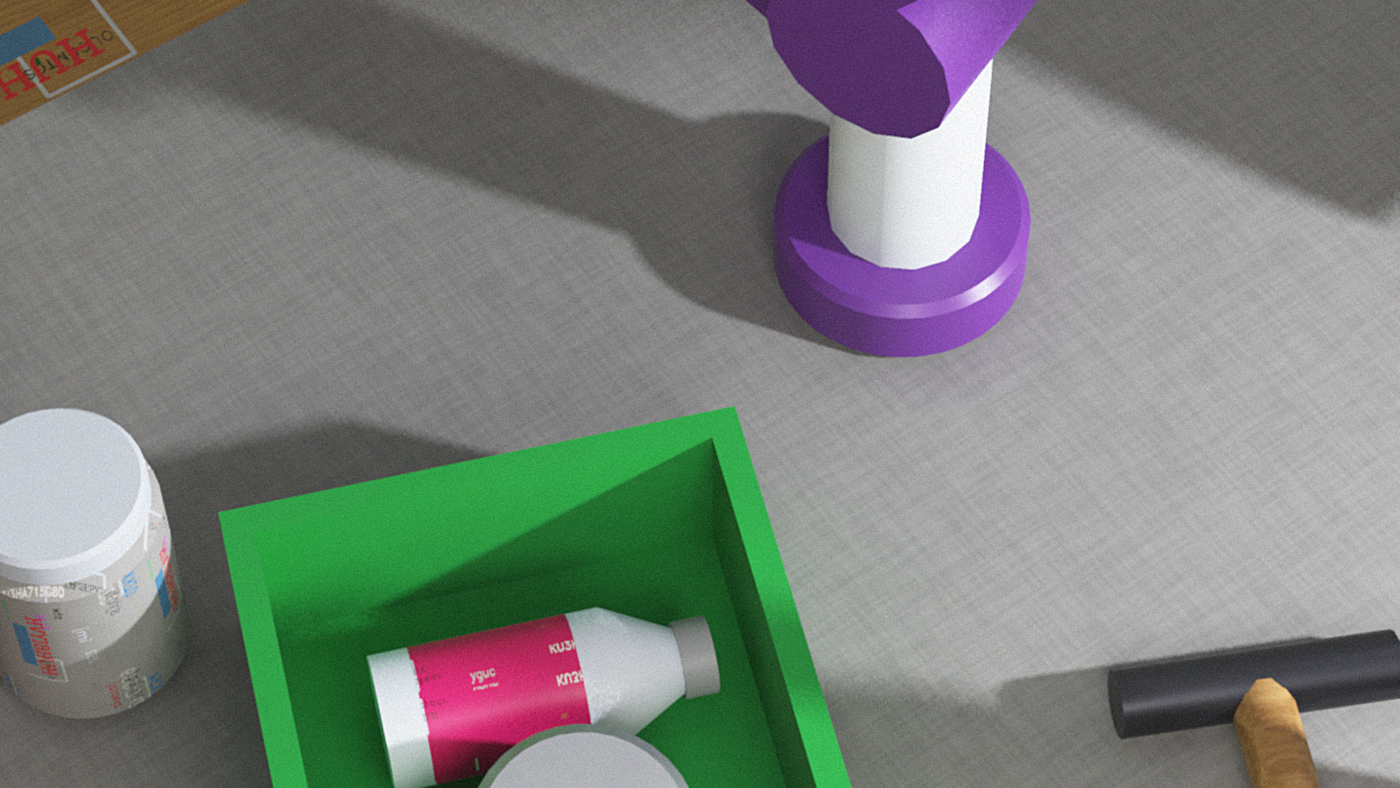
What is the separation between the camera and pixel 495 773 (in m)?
1.286

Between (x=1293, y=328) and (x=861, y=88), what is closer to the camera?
(x=861, y=88)

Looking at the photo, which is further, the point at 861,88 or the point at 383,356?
the point at 383,356

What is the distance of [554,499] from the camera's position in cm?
137.3

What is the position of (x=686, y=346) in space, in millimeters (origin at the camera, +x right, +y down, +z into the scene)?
(-6, -20, 1481)

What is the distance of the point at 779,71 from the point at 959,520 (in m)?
0.244

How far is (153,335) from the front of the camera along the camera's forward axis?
1.487 m

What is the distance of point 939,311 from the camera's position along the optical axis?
4.760ft

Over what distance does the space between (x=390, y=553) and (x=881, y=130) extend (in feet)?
0.814

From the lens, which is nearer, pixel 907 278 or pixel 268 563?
pixel 268 563

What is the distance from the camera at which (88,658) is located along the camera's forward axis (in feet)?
4.399

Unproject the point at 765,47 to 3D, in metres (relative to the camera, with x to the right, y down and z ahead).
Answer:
(0.029, -0.152, 1.573)

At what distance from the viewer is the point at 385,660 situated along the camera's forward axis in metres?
1.336

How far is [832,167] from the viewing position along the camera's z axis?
1444 mm

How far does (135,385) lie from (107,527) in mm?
180

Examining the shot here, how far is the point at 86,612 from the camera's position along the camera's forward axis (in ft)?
4.316

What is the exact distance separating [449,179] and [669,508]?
214mm

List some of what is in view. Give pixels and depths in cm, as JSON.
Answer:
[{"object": "jar", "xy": [84, 567], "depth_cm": 129.8}]
